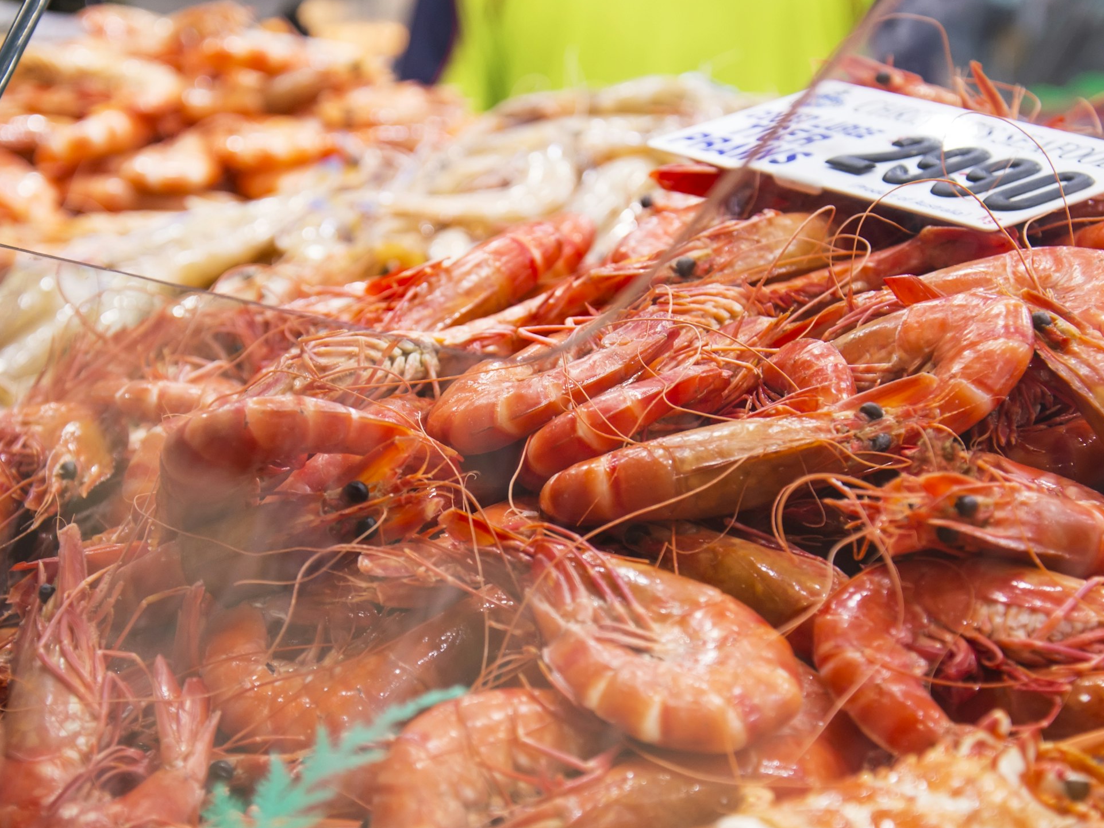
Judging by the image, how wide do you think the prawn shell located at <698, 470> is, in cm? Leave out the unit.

2.6

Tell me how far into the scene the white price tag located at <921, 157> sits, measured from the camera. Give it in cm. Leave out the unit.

59.2

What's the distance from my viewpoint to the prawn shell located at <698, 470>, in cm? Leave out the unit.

52.6

